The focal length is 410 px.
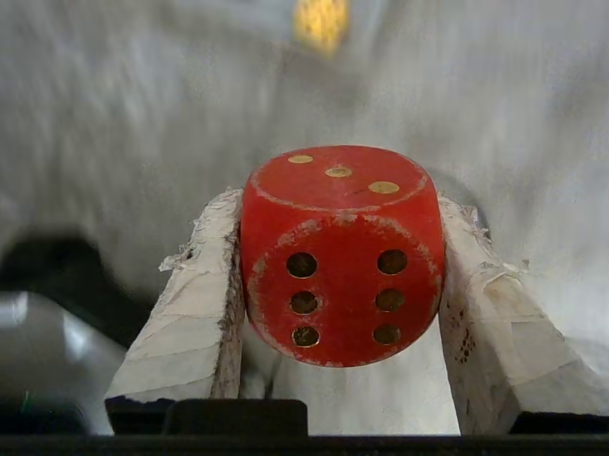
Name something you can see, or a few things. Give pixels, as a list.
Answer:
- red die (342, 253)

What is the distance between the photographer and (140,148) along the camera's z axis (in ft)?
1.697

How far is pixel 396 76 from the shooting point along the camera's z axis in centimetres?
49.4

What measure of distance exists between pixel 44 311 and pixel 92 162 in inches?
10.86

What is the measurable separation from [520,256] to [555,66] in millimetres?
238

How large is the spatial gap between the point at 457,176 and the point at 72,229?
510 millimetres

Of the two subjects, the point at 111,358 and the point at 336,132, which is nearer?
the point at 111,358

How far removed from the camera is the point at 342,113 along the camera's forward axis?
0.504 metres

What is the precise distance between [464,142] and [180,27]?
37.4 cm

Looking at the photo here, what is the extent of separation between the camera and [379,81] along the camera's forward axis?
496 mm

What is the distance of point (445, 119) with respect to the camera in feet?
1.652

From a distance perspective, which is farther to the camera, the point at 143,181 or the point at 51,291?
the point at 143,181

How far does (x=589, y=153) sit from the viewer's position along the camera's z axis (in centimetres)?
51.2

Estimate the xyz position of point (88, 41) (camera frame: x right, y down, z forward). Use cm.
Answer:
(-26.4, -22.8, 49.3)

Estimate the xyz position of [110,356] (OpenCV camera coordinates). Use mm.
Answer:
(-152, 101, 315)

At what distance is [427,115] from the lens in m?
0.503

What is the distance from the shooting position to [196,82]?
1.640 ft

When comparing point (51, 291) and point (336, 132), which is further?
point (336, 132)
